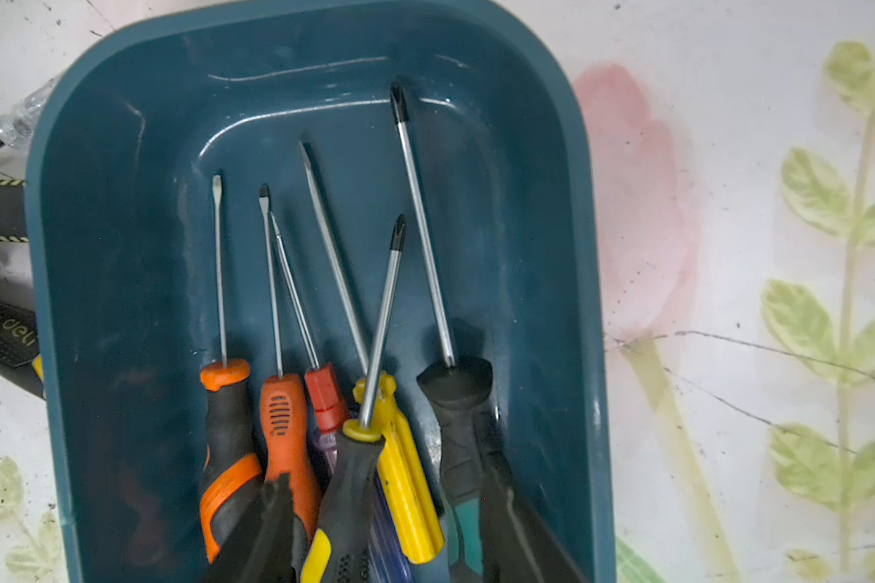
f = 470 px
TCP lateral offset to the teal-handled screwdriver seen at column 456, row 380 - right: 1.0 inches
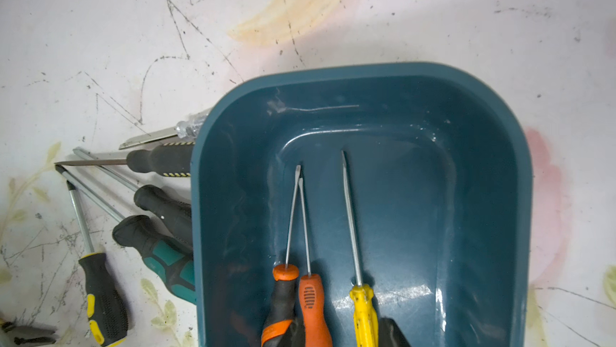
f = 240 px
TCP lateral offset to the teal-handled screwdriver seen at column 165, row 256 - left: 5.5 inches
